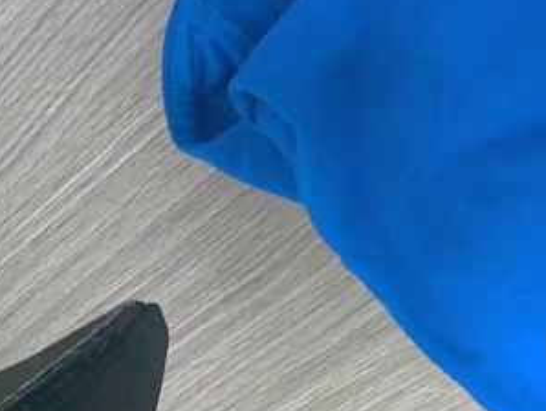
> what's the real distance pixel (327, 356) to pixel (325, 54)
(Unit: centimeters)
11.9
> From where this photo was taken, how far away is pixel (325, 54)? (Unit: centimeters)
18.9
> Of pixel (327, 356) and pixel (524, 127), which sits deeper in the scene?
pixel (327, 356)
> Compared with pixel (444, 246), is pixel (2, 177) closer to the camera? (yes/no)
No
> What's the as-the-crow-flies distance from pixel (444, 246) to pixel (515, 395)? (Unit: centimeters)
5.3
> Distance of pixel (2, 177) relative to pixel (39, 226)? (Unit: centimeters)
2.4
